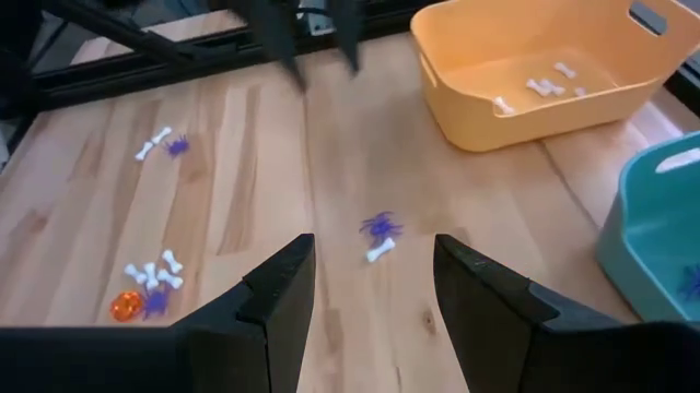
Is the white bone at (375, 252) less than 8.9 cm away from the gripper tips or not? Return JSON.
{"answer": false}

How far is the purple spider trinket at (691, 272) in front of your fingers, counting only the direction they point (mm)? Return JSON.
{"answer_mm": 103}

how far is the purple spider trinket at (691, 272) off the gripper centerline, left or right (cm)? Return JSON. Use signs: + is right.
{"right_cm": 21.7}

